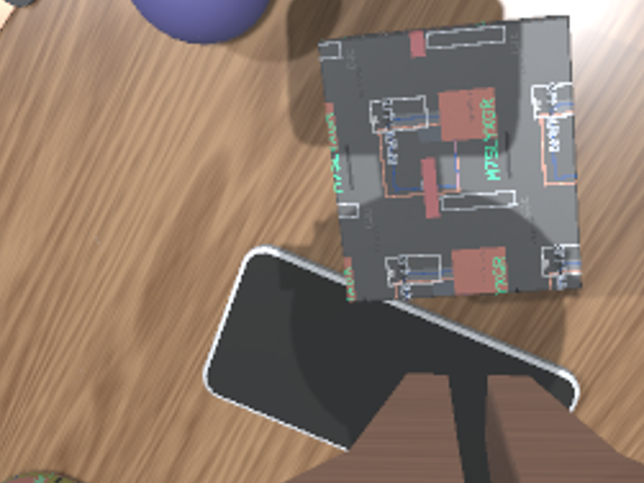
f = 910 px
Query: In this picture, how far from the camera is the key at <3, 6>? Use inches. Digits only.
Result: 15.6
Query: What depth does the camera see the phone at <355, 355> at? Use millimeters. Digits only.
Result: 397
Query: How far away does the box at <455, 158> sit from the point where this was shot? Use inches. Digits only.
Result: 11.9
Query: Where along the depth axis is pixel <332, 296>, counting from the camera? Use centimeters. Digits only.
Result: 39.3
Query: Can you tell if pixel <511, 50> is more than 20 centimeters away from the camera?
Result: yes
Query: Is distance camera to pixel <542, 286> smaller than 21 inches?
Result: yes
